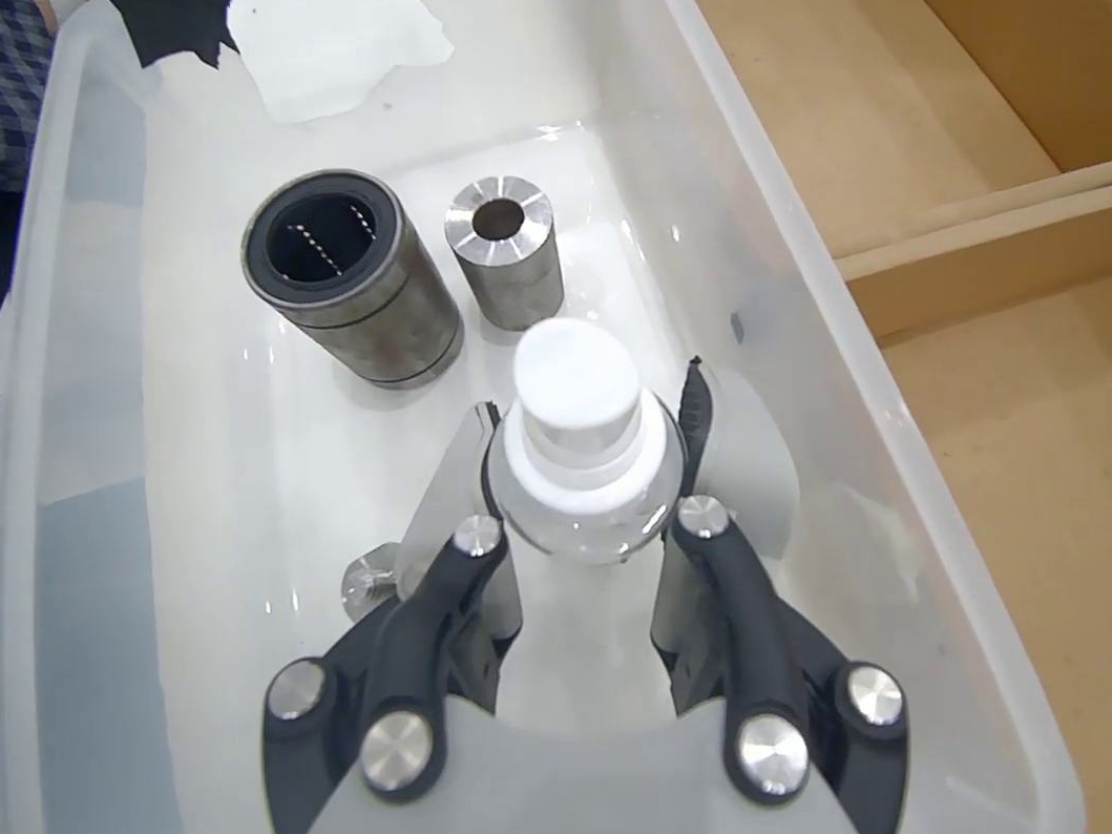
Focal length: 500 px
**Determine the physical width of the large dark cylindrical bearing. Measure in centimetres.**
5 cm.

**camera to the smaller steel bushing distance pls
Measure in centimetres.**
17 cm.

**How far does the camera sit from the large dark cylindrical bearing in centimetres?**
15 cm.

**How far back from the lens is the white paper scrap in centimetres?**
20 cm.

